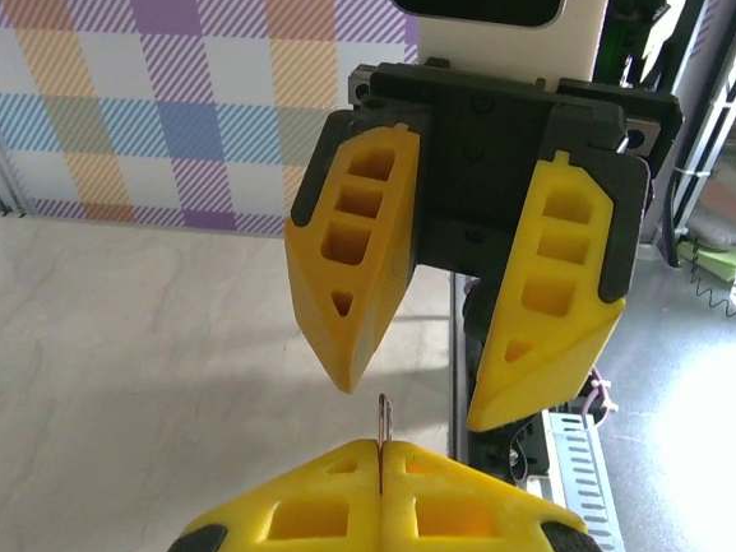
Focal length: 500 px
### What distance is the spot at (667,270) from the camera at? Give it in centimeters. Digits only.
66.8

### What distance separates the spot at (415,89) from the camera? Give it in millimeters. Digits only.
142

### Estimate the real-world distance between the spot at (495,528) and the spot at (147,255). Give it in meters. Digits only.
0.706

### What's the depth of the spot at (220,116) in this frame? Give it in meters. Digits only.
0.718

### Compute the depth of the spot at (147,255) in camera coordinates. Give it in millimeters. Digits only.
692

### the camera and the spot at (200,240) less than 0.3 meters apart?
No.

